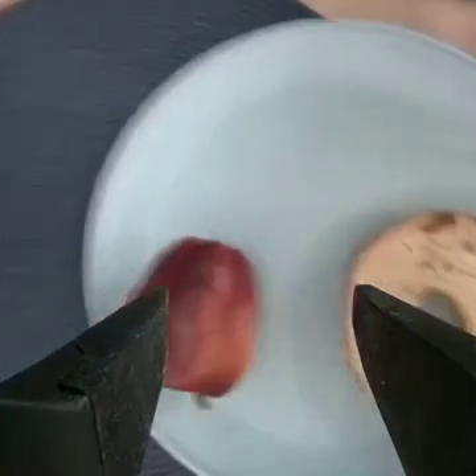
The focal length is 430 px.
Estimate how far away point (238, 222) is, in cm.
25.5
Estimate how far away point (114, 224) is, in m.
0.254
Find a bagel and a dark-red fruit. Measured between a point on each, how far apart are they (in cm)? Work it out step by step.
Bagel: pixel (455, 286), depth ≈ 21.2 cm
Dark-red fruit: pixel (204, 335), depth ≈ 19.2 cm
Offset across the image ≈ 12.4 cm
Depth offset = 21.2 − 19.2 = 2.0 cm
Total distance = √(offset across the image² + depth offset²) = √(12.4² + 2.0²) = 12.6 cm
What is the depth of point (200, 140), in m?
0.261
